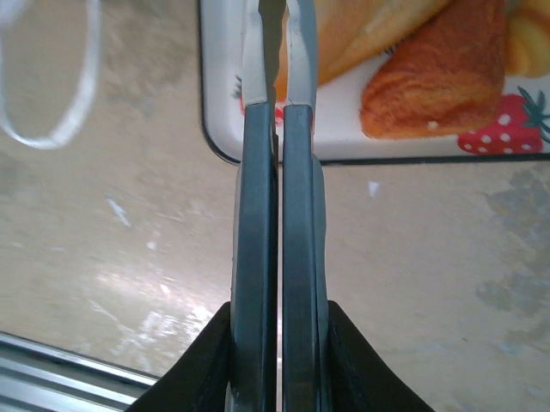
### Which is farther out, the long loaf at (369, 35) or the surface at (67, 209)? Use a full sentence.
Of the long loaf at (369, 35) and the surface at (67, 209), the one farther from the camera is the surface at (67, 209).

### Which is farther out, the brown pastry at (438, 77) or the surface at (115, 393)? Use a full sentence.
Of the brown pastry at (438, 77) and the surface at (115, 393), the one farther from the camera is the surface at (115, 393).

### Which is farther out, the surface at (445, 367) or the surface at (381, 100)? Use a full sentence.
Of the surface at (445, 367) and the surface at (381, 100), the one farther from the camera is the surface at (445, 367).

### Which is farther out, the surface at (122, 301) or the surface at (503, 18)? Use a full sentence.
Of the surface at (122, 301) and the surface at (503, 18), the one farther from the camera is the surface at (122, 301).

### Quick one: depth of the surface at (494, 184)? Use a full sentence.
Looking through the camera, the surface at (494, 184) is about 11.9 in away.

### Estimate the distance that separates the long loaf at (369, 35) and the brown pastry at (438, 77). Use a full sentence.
The distance of the long loaf at (369, 35) from the brown pastry at (438, 77) is about 2.4 in.

